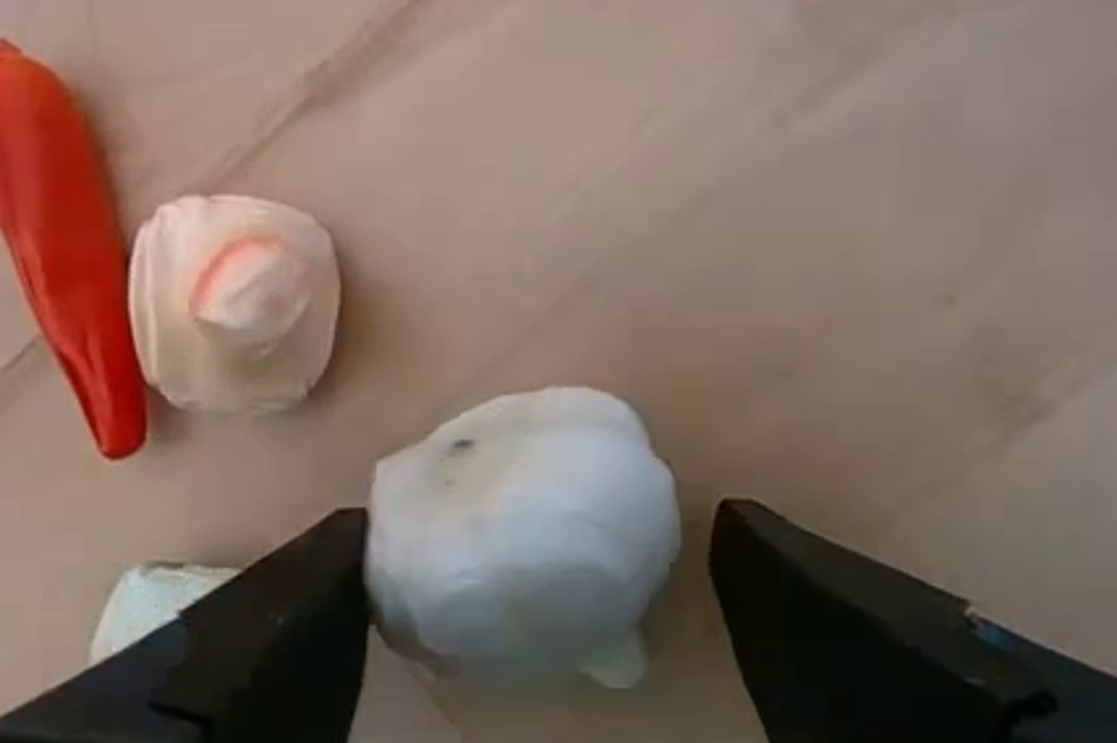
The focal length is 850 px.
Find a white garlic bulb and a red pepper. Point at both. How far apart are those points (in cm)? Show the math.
White garlic bulb: at (524, 535), depth ~ 8.8 cm
Red pepper: at (53, 234), depth ~ 11.2 cm
Difference in the image plane ~ 7.1 cm
Depth difference = 11.2 - 8.8 = 2.4 cm
Distance = sqrt(difference in the image plane**2 + depth difference**2) = sqrt(7.1**2 + 2.4**2) = 7.5 cm
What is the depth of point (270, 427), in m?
0.12
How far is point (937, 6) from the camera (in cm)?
9.8
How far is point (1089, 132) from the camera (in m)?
0.10
